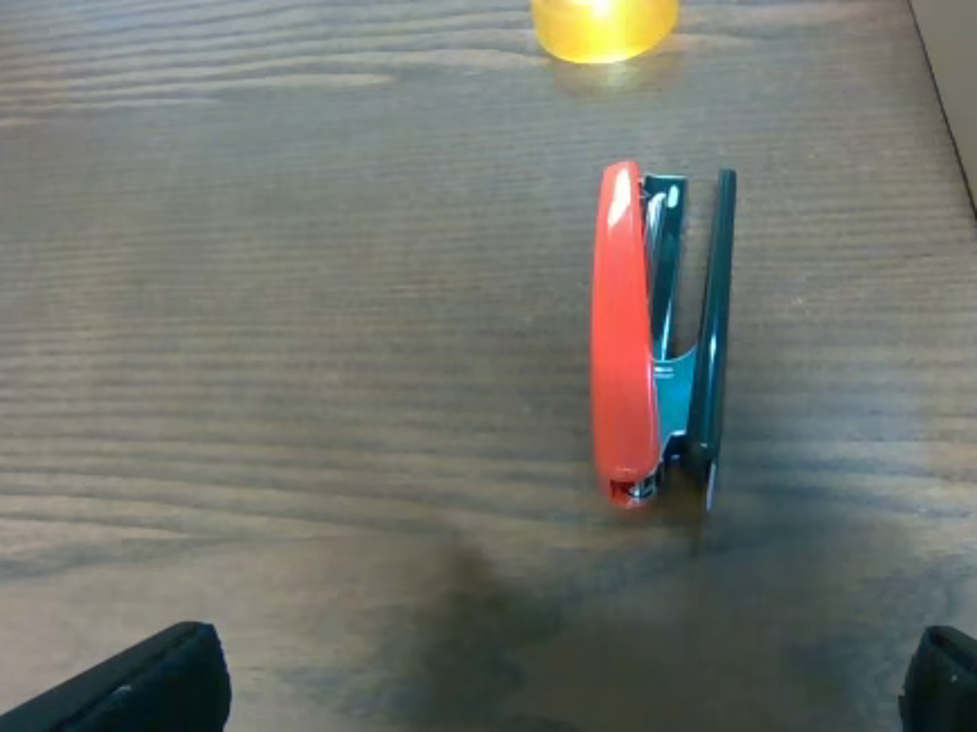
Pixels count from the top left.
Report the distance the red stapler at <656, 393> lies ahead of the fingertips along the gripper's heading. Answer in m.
0.090 m.
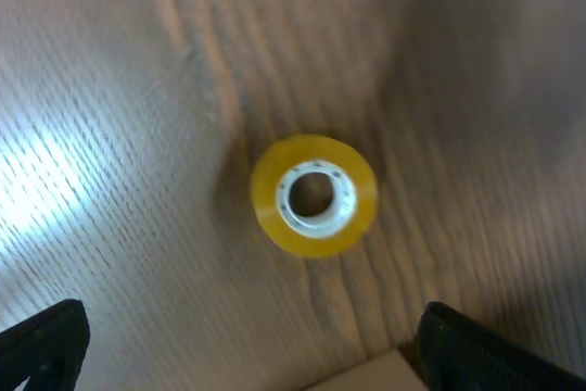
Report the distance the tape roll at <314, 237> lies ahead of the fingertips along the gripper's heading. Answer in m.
0.065 m.
